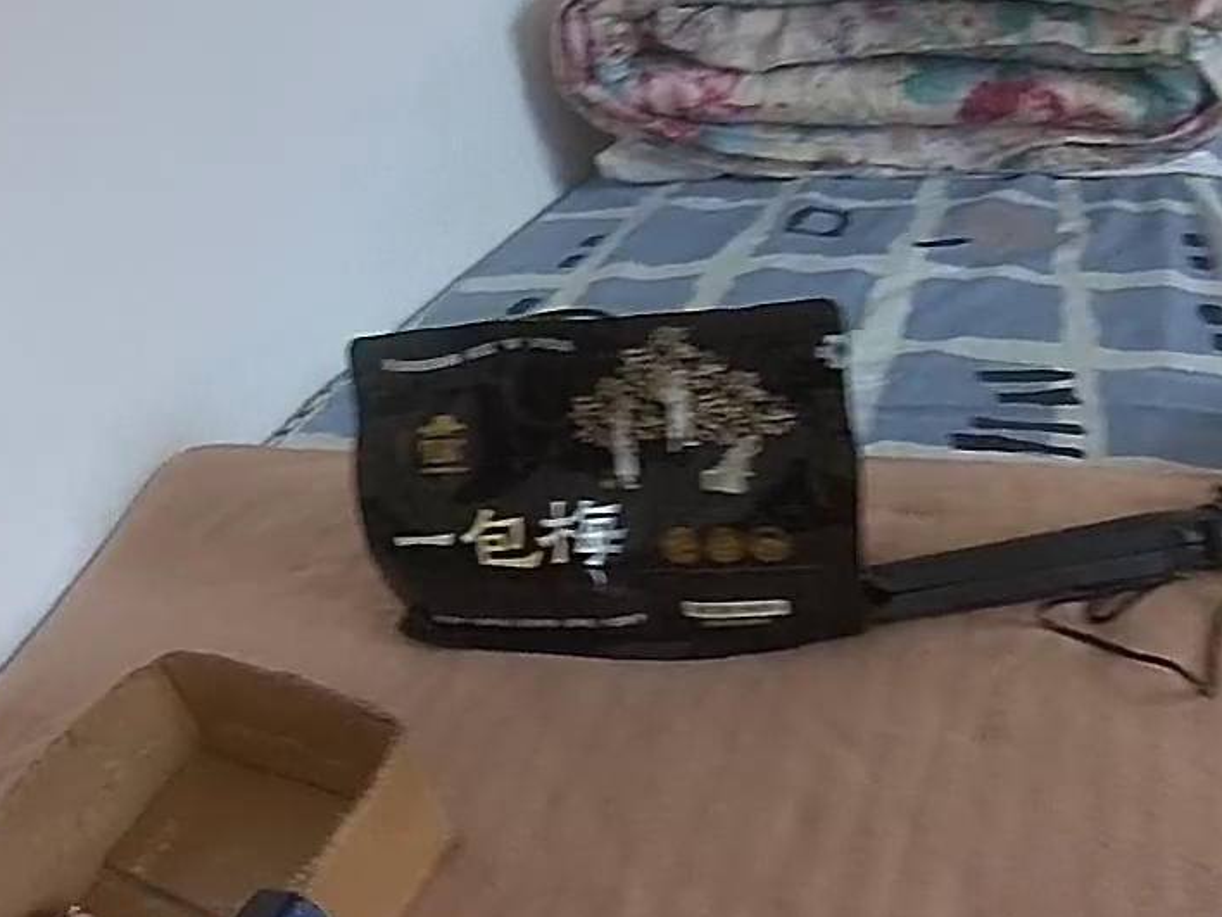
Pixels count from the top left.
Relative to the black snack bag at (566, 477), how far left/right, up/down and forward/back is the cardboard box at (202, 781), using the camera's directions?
6.8 inches left, 5.5 inches down, 1.2 inches back.
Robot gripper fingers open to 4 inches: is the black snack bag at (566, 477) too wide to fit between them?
Yes.
